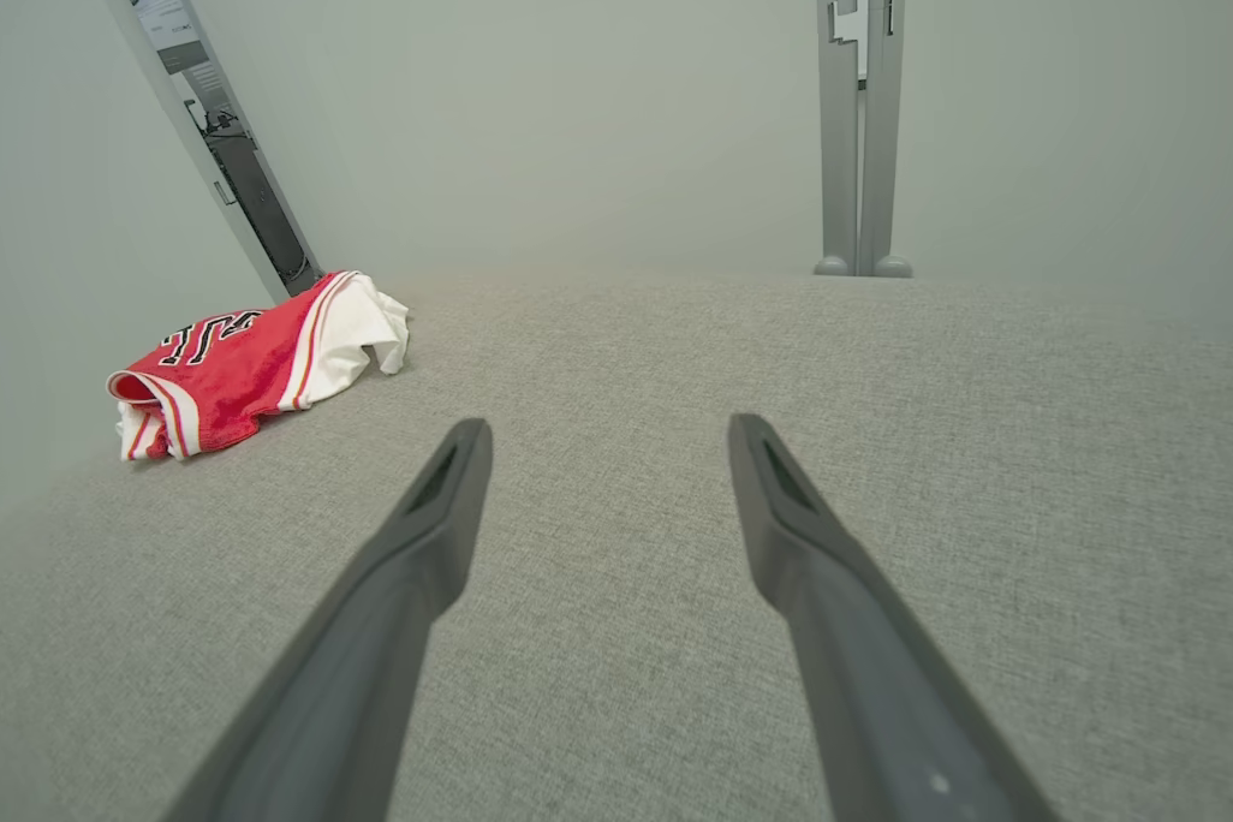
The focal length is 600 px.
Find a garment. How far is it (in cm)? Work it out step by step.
Location: (243, 367)
Edges: (120, 419), (406, 309)
Size in the image = sqrt((406 - 120)^2 + (419 - 309)^2) = 306 px
Real size: about 22.0 cm
Depth = focal length * real size / size in the image = 600 * 22.0 / 306 = 43.1 cm
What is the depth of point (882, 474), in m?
0.233
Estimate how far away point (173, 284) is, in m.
0.836
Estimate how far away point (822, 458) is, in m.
0.247
